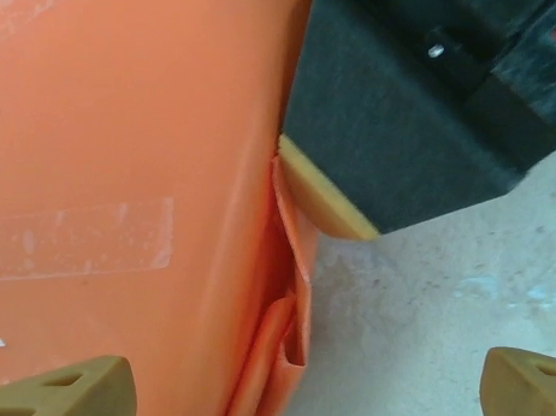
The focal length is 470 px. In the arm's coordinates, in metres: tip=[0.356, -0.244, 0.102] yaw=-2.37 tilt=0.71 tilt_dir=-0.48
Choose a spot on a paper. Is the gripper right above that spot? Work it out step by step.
Paper: at (100, 155)
Spot straight below the gripper: (362, 339)
Offset right in the picture ≈ -0.061 m
Offset up in the picture ≈ 0.054 m
Picture right, in the arm's axes = (cos(yaw), sin(yaw)) = (cos(-2.37), sin(-2.37)) = (-0.717, -0.697)
Picture up, in the arm's axes = (-sin(yaw), cos(yaw)) = (0.697, -0.717)
Move = offset right · picture right + offset up · picture up = -0.061 · (-0.717, -0.697) + 0.054 · (0.697, -0.717) = (0.081, 0.004) m
Goal = tip + move = (0.356, -0.244) + (0.081, 0.004) = (0.437, -0.240) m
Length of the move = √(0.081² + 0.004²) = 0.081 m
Lined up (within 0.02 m)? 0.081 ≥ 0.02, so no
